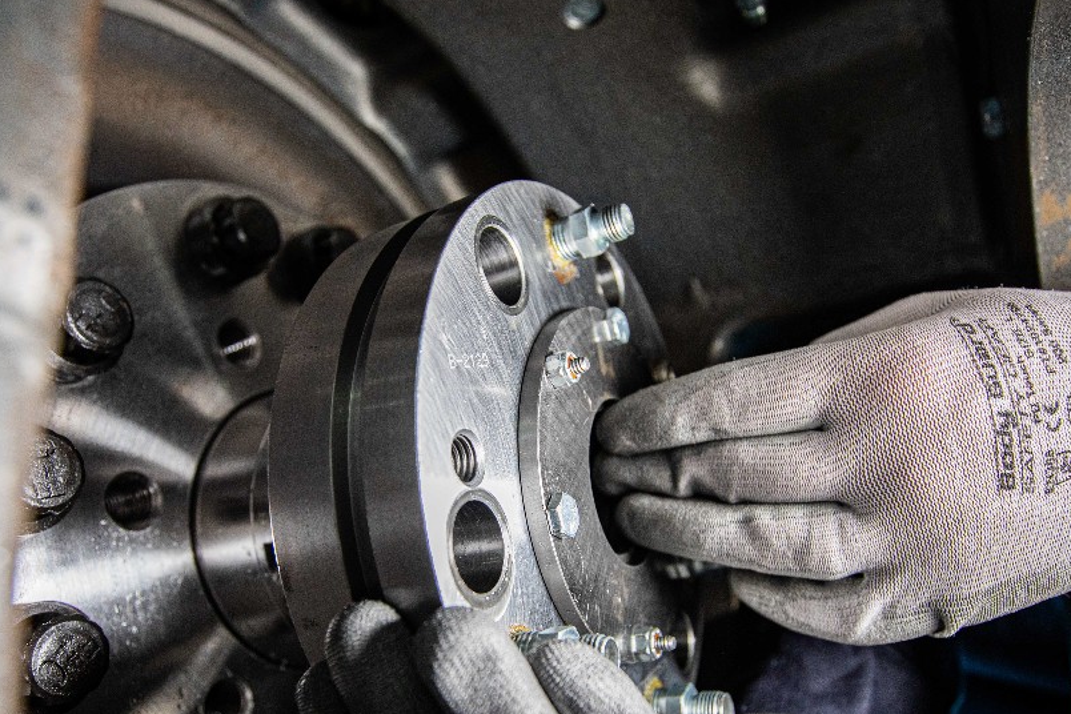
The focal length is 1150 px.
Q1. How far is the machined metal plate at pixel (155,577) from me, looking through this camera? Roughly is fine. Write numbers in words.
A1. sixteen inches

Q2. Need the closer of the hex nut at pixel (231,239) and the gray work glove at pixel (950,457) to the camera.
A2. the gray work glove

